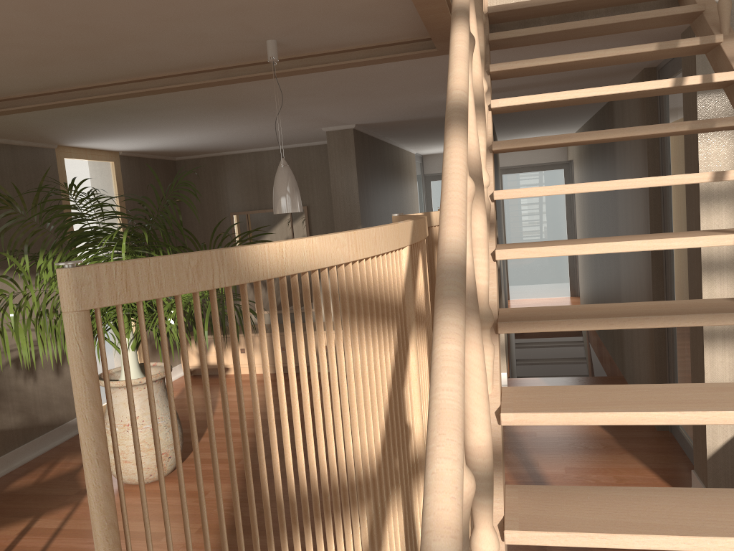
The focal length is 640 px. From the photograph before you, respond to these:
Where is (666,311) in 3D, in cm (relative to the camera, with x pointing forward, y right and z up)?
(160, 76, -9)

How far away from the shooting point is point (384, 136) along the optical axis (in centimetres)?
684

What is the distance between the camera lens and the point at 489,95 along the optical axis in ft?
8.19

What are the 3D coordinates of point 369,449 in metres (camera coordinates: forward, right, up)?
(1.14, 0.00, -0.31)

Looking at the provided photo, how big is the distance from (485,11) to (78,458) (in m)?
4.14

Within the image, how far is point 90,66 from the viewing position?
123 inches

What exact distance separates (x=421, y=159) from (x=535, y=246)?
8.44 m

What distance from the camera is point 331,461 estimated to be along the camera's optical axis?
103cm

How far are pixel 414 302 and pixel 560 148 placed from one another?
9000mm

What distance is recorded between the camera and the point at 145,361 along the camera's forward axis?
780 millimetres

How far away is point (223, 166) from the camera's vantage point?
7.08m

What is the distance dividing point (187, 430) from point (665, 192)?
3961mm

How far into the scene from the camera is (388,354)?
47.6 inches

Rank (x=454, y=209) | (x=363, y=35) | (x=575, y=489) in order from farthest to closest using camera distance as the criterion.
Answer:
(x=363, y=35) > (x=575, y=489) > (x=454, y=209)

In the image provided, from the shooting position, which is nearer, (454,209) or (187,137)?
(454,209)

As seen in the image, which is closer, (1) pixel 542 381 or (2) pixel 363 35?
(2) pixel 363 35

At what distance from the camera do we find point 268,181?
699cm

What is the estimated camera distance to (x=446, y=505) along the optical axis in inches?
24.1

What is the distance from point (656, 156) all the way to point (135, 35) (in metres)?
3.19

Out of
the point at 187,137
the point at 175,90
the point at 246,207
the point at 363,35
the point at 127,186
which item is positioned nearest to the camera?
the point at 363,35

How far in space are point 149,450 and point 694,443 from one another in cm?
320

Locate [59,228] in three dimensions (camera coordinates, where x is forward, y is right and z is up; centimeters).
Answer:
(391, -189, 29)

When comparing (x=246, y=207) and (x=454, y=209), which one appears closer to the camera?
(x=454, y=209)
